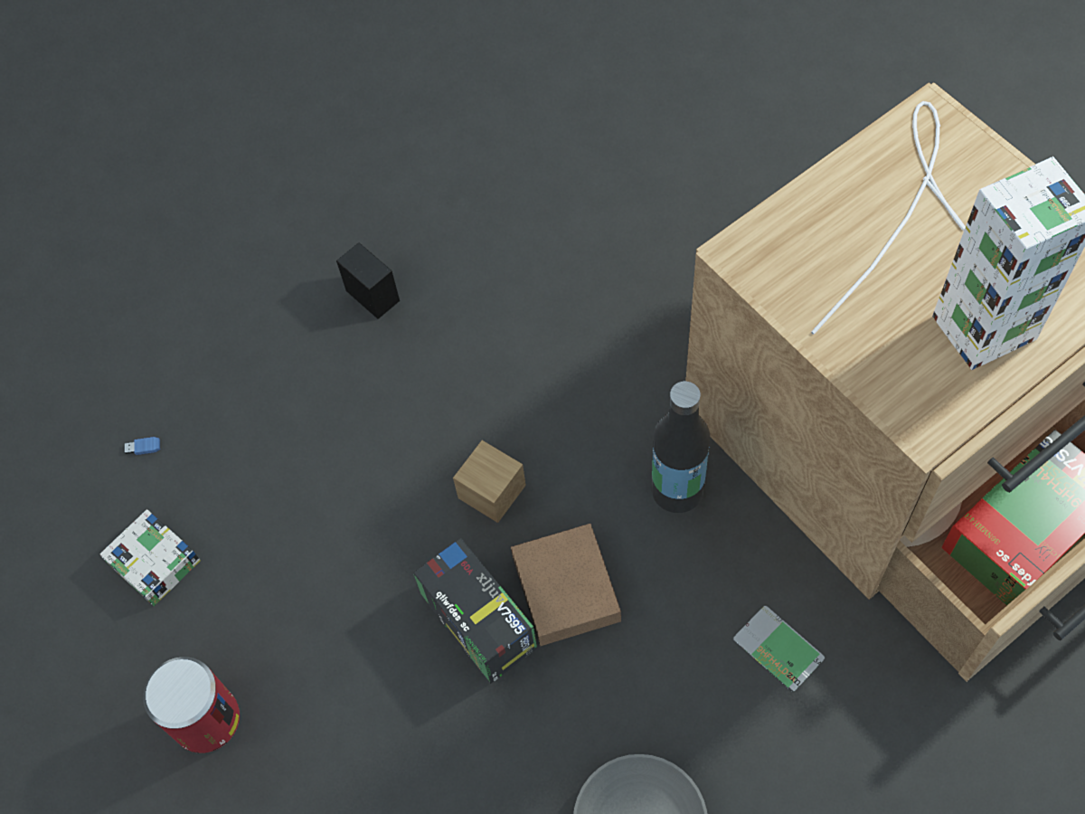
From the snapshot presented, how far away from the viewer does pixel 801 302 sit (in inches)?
52.69

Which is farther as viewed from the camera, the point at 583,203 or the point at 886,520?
the point at 583,203

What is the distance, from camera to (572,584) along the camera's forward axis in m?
1.529

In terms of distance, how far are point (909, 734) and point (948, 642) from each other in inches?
4.14

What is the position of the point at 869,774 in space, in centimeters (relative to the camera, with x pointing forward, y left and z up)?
(145.1, -33.9, -38.2)

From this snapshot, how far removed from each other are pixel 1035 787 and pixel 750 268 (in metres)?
0.612

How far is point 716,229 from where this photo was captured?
177.8cm

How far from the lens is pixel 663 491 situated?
61.48 inches

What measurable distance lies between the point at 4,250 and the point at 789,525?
106.4 centimetres

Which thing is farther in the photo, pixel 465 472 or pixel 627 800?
pixel 465 472

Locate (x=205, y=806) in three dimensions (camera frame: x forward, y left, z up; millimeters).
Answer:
(1471, 355, -420)

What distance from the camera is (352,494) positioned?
1.631m

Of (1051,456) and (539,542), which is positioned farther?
(539,542)

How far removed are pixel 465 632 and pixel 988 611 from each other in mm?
567

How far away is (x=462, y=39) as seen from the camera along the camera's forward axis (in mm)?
1948

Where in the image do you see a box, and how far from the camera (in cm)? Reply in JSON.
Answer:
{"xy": [1012, 262], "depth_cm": 114.7}

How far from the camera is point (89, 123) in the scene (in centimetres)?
191.2

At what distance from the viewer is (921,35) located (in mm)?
1908
